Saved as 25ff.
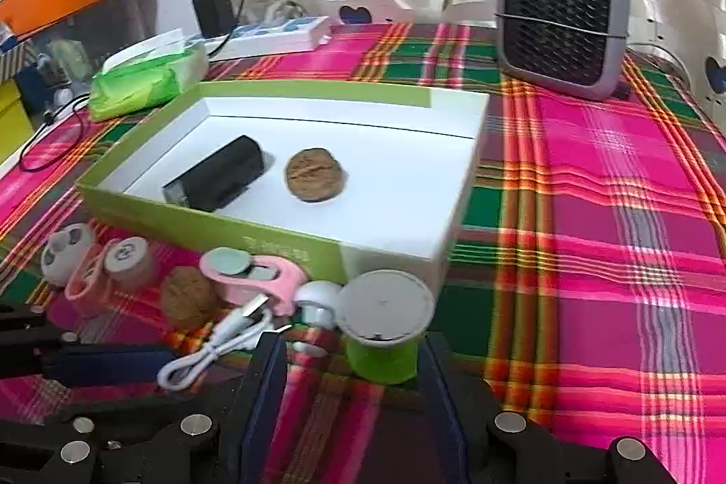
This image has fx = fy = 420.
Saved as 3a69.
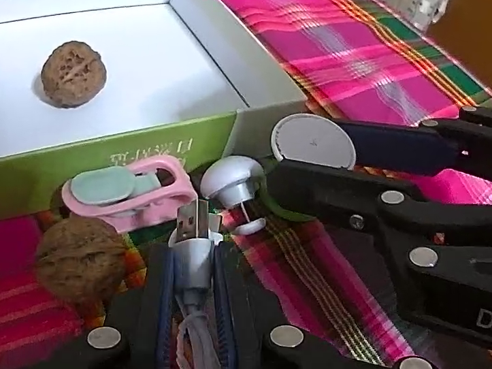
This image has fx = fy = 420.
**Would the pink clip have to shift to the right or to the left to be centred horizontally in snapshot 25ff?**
right

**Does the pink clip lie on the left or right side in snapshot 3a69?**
left

